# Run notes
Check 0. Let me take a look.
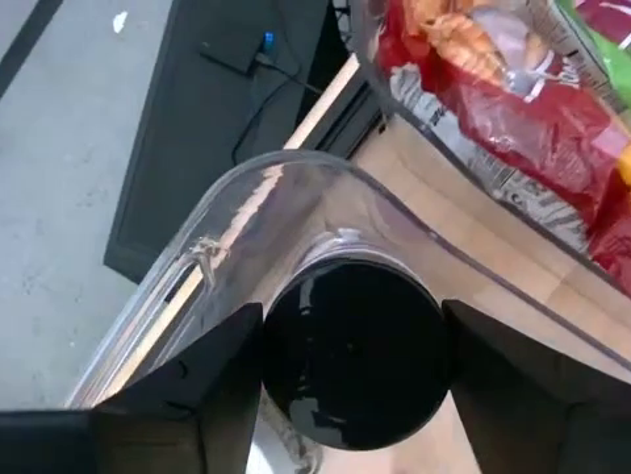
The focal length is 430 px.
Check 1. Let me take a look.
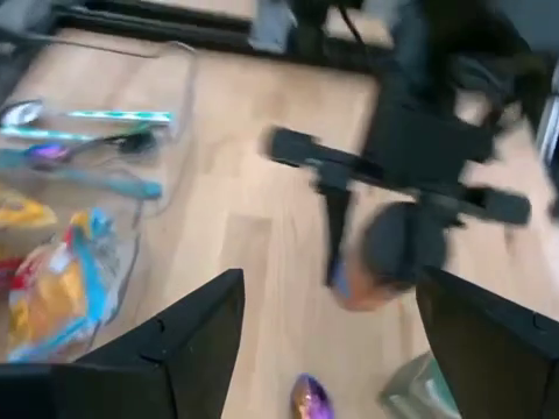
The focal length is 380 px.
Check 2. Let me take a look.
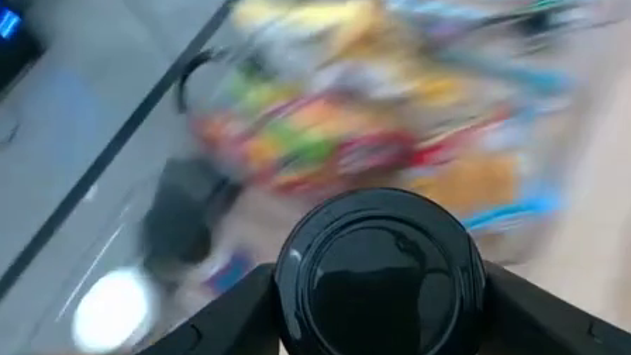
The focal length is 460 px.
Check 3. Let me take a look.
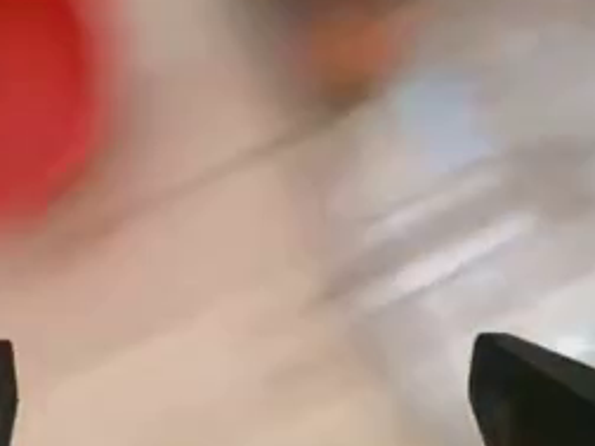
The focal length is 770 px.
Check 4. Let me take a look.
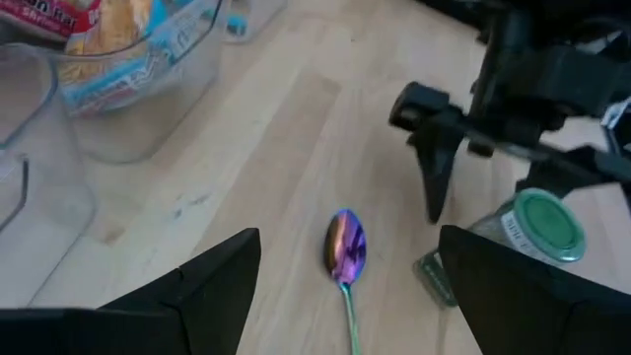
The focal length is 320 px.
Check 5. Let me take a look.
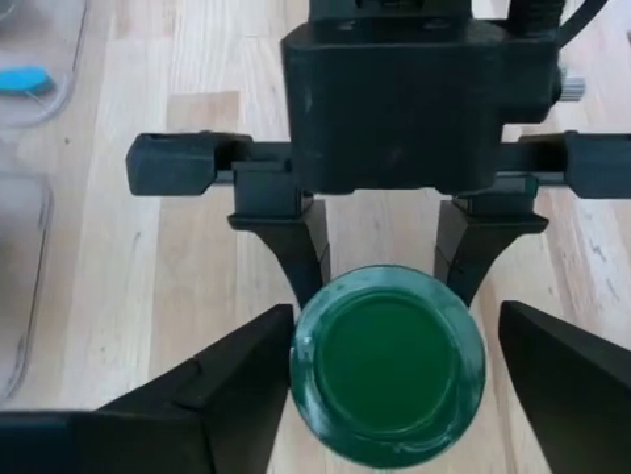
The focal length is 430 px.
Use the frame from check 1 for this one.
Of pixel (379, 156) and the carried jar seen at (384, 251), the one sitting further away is pixel (379, 156).
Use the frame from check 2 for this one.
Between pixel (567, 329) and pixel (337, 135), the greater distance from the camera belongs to pixel (337, 135).
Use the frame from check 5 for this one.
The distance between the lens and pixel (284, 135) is 0.281 metres.
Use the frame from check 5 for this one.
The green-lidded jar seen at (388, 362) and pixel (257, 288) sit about 0.167 metres from each other.
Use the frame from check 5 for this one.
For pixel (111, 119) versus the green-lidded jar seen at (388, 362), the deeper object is pixel (111, 119).
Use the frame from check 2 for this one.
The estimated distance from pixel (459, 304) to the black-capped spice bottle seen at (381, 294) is 0.015 metres.
